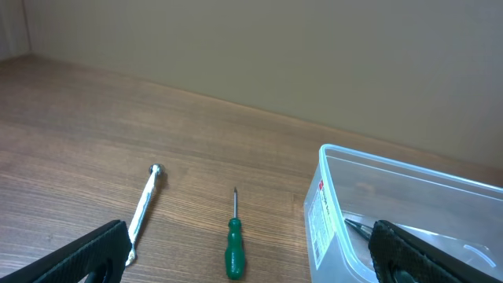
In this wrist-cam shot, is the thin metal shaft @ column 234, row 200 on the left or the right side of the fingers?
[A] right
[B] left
B
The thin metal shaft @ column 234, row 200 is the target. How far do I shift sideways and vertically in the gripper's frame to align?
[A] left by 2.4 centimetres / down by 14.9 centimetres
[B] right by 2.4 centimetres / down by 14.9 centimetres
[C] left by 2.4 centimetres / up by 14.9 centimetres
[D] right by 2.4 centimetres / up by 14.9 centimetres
A
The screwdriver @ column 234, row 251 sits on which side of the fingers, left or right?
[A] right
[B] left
B
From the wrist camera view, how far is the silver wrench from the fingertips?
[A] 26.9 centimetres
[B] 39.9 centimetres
A
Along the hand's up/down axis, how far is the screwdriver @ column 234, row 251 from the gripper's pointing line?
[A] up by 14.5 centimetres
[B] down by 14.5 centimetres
B
